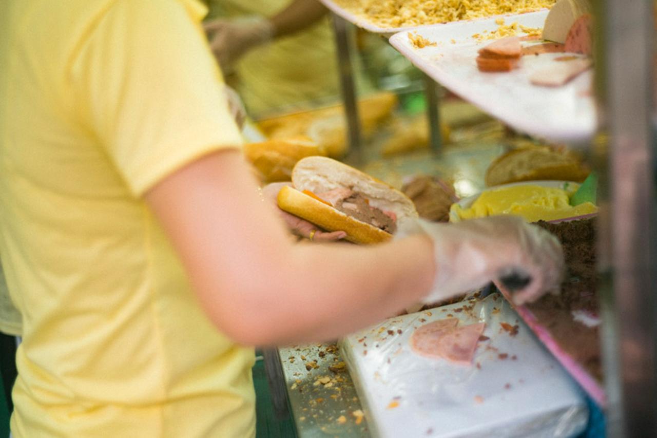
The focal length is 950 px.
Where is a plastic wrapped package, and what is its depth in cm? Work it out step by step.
Position in the image: (464, 391)
Opposite edges: (348, 367), (583, 395)
Size in pixels = √((583 - 348)² + (395 - 367)²) = 237 px
Physical size ≈ 27.6 cm
Distance from the camera = focal length · physical size / size in pixels = 950 · 27.6 / 237 = 110.6 cm
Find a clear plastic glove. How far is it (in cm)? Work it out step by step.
Position in the image: (490, 256)
Opposite edges: (398, 234), (563, 266)
Size in pixels = √((563 - 398)² + (266 - 234)²) = 168 px
Physical size ≈ 17.9 cm
Distance from the camera = focal length · physical size / size in pixels = 950 · 17.9 / 168 = 101.2 cm
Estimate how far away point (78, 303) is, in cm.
98.8
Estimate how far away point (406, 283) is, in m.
0.94
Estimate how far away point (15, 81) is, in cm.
91.6
